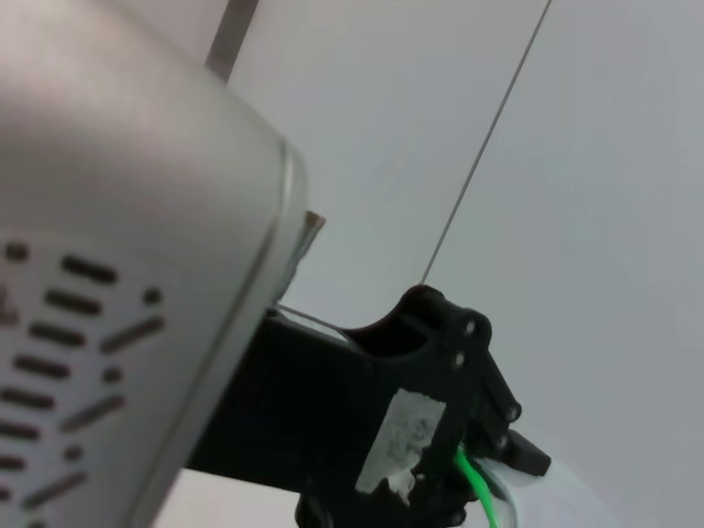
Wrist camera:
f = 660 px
- Camera distance of the point at (608, 199)?
- About 469 millimeters from the camera.
- distance the point at (608, 199) and the point at (329, 499)
- Roughly 371 millimeters.
- Based on this photo, what's the distance between the point at (486, 163) and the point at (576, 452)?
- Approximately 242 millimeters.
- What depth does the camera see the point at (681, 238) at?
- The point at (681, 238) sits about 426 millimeters away.
- What's the depth to the point at (633, 472)?
- The point at (633, 472) sits about 419 millimeters away.
- Does the point at (486, 163) lie farther from the camera than the point at (540, 413)?
- Yes.
